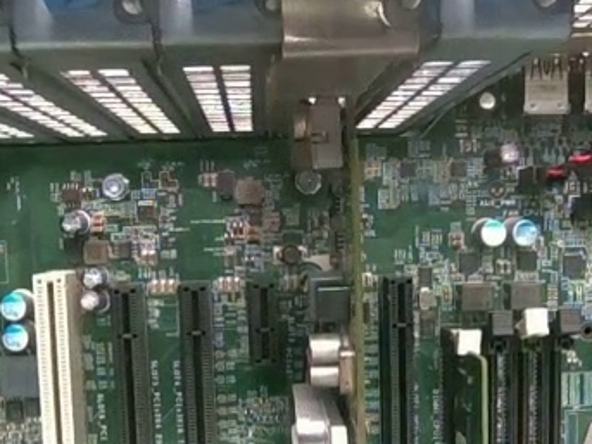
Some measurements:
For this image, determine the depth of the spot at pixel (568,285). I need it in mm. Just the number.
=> 216
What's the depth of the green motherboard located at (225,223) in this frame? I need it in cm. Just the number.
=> 21
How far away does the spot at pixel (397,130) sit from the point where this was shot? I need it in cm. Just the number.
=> 21
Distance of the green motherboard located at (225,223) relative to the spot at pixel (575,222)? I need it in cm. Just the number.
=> 11
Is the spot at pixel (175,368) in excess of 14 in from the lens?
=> No.
